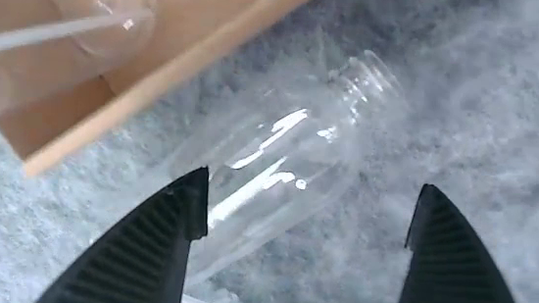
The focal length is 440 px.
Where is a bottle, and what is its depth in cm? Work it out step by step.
Pixel: (279, 156)
Edges: (234, 104), (314, 212)
Apparent size = sqrt((314 - 234)^2 + (212 - 104)^2) = 134 px
True size: about 5.4 cm
Depth = focal length * true size / apparent size = 440 * 5.4 / 134 = 17.7 cm
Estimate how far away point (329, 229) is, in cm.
17.7
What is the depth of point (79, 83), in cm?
18.0
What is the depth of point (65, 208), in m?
0.214
